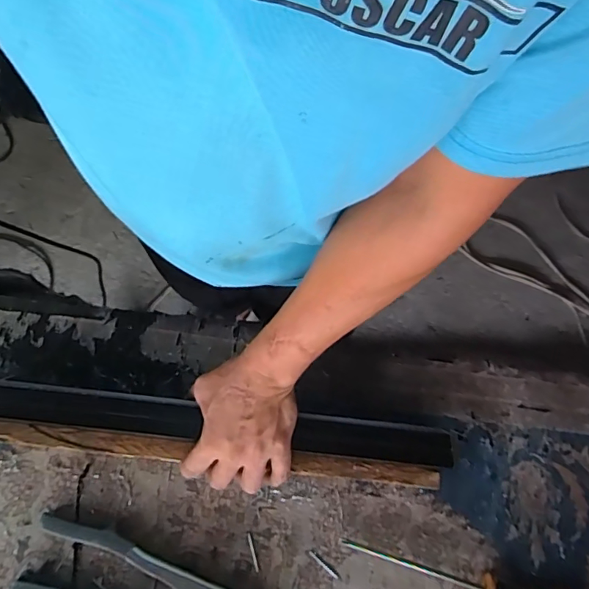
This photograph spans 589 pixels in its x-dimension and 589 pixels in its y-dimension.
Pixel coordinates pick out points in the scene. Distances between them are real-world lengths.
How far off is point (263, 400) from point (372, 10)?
0.369m

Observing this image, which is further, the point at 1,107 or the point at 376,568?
the point at 1,107

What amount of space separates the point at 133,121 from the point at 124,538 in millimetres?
423

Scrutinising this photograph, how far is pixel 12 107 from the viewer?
5.013 feet

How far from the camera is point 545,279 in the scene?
57.50 inches

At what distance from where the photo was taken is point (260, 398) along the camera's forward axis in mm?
458

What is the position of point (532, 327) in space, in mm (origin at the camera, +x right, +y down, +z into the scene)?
(682, 85, 1368)

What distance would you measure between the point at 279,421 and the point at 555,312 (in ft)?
4.063

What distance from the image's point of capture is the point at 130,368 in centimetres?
55.3

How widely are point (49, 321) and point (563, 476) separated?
2.011ft

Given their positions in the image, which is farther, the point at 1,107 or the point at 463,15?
the point at 1,107

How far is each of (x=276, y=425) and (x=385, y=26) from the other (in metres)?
0.378

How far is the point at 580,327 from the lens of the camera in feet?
4.537

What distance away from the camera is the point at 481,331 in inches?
51.99

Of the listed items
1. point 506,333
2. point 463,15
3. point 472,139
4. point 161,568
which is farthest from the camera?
point 506,333

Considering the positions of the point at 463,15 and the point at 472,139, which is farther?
the point at 472,139

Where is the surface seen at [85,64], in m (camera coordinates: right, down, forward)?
(-0.105, -0.116, 0.217)

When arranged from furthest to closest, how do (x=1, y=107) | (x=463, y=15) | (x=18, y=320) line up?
(x=1, y=107) → (x=18, y=320) → (x=463, y=15)

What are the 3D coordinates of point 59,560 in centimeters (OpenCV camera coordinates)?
(-23.7, 26.1, 50.0)

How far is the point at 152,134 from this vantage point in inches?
10.11

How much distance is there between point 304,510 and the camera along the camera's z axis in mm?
523

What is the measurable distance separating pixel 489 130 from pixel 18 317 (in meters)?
0.561

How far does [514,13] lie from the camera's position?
0.144m
